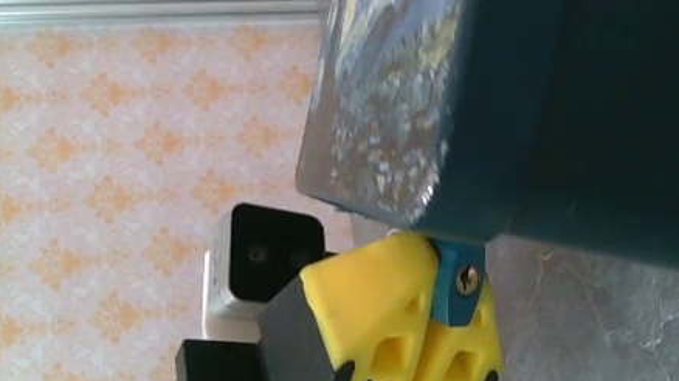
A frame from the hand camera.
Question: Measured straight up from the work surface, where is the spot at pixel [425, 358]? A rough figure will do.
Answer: 87 millimetres

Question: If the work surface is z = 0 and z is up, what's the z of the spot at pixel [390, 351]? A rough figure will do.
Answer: 97 millimetres

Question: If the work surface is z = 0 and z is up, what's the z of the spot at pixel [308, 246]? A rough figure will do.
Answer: 105 millimetres

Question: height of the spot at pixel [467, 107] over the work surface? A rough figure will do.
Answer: 98 millimetres

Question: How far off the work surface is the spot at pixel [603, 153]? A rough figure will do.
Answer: 77 millimetres

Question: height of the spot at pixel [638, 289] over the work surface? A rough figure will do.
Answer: 0 millimetres

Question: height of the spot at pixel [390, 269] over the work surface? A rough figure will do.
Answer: 94 millimetres

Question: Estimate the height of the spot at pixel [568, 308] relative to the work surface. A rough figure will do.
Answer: 0 millimetres

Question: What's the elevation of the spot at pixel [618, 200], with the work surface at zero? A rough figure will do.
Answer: 75 millimetres

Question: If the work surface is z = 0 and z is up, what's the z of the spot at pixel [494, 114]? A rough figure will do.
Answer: 94 millimetres

